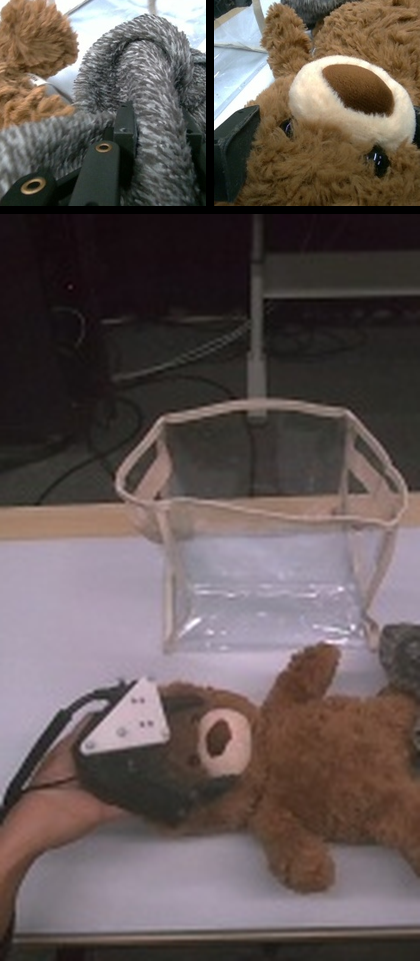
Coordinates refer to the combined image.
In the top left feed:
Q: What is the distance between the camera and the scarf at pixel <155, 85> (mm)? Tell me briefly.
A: Around 85 mm.
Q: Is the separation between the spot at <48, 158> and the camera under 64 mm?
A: No
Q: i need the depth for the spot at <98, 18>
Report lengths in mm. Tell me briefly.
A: Maybe 318 mm.
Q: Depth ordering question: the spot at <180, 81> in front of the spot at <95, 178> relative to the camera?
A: No
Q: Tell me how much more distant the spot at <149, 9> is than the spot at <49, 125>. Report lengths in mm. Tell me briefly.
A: The gap is 212 mm.
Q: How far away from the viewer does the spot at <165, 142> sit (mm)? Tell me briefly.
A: That's 70 mm.
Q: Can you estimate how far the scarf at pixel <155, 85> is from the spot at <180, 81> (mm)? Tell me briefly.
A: The distance is about 24 mm.
